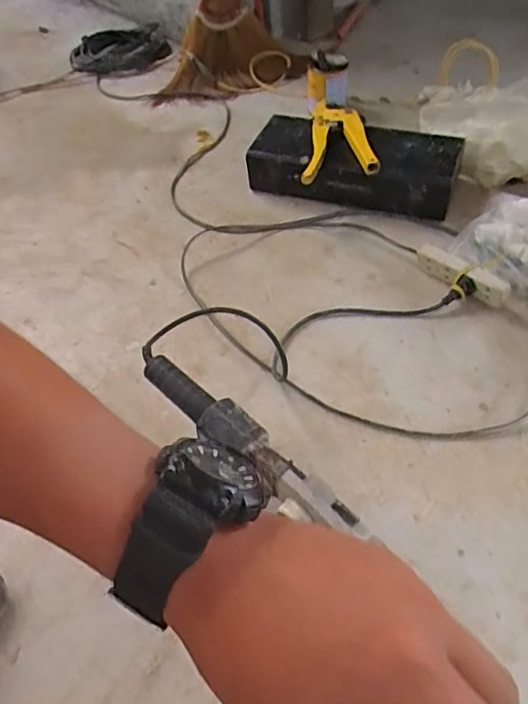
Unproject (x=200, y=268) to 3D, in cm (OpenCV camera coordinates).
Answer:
(-10.6, -13.9, 92.4)

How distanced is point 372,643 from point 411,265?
77.0 cm

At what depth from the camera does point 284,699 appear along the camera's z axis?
0.174 m

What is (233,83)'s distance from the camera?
1.307 meters

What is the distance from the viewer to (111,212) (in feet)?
3.356

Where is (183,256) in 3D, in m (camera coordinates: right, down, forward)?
(-0.137, -0.163, 0.942)

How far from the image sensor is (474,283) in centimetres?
81.2

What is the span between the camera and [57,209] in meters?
1.049

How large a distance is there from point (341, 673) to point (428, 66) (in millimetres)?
1503

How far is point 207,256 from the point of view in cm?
94.7

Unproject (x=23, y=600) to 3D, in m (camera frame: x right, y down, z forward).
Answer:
(-0.256, 0.265, 0.589)

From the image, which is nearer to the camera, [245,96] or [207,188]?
[207,188]

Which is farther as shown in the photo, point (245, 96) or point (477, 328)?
point (245, 96)

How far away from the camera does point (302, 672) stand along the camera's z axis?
176 mm

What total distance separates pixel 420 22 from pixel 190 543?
1.756 meters

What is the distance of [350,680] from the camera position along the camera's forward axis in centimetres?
17.4

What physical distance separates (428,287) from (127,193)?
2.052ft

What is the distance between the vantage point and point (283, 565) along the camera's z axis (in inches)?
7.84

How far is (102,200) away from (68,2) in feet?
3.832

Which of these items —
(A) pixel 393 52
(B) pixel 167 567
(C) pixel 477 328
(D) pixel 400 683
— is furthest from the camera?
(A) pixel 393 52

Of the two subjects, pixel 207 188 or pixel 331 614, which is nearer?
pixel 331 614

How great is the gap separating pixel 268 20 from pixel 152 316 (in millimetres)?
1121

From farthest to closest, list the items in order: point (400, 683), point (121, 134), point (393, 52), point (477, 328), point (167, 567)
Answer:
point (393, 52) > point (121, 134) > point (477, 328) > point (167, 567) > point (400, 683)
